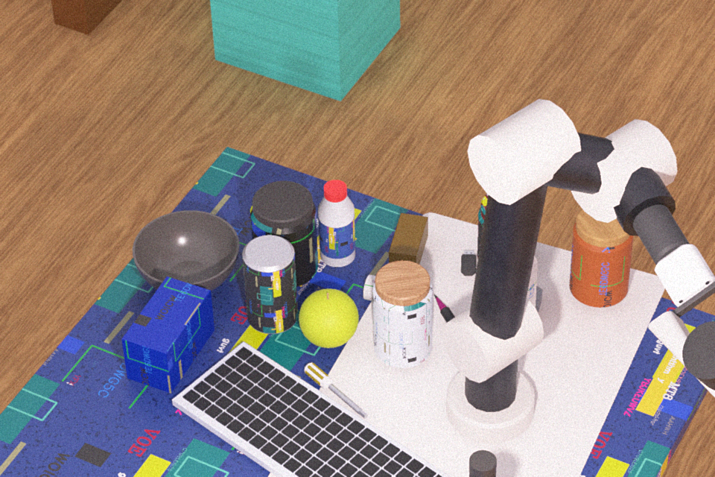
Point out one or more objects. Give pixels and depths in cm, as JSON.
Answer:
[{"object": "jar", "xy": [599, 261], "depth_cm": 268.5}]

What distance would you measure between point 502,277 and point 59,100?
2021 mm

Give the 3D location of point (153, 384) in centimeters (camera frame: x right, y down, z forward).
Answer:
(-25.9, 18.4, 266.4)

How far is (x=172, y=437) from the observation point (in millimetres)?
2609

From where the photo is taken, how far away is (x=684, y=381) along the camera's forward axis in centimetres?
265.9

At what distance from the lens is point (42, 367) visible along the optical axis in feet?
8.85

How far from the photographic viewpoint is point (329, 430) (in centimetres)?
258.8

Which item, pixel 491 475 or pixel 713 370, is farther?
pixel 491 475

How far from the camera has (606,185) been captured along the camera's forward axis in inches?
90.25

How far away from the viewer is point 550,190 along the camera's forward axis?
13.201ft

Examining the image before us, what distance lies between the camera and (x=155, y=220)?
2806 millimetres

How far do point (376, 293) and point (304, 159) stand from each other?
4.923 ft

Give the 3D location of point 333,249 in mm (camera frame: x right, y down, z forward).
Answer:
(-32, 14, 2794)

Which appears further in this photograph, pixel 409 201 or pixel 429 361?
pixel 409 201

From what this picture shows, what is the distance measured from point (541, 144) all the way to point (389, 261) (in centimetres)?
58.2

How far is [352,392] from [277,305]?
0.15 metres

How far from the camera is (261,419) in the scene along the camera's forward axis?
260.7 cm

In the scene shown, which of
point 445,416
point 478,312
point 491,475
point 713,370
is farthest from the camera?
point 445,416
